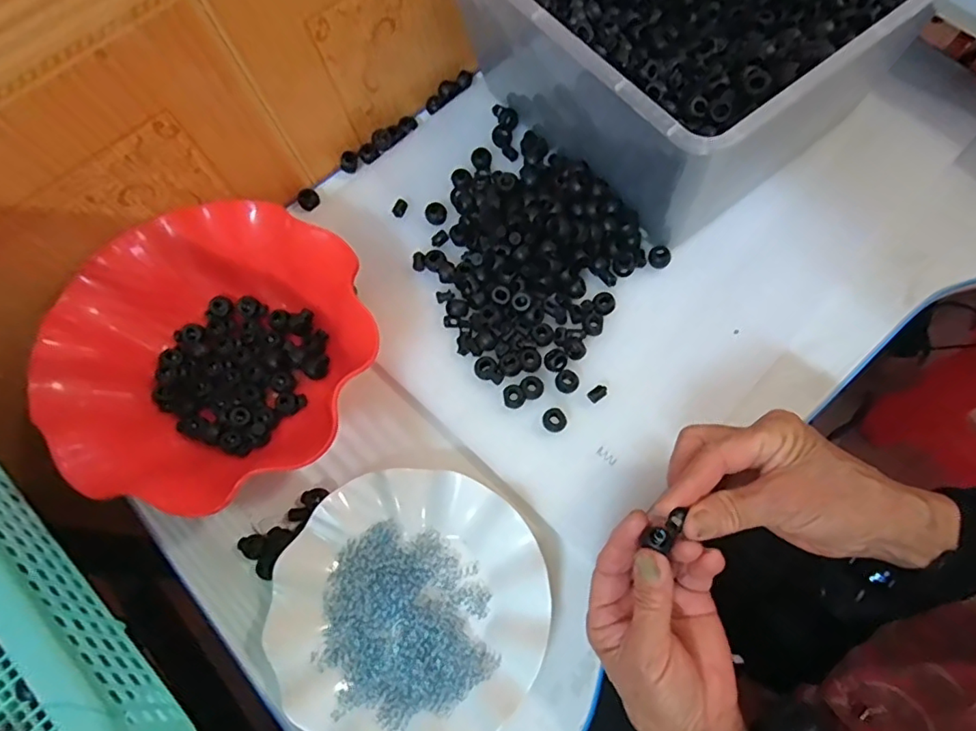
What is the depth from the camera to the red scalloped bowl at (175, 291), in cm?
39.2
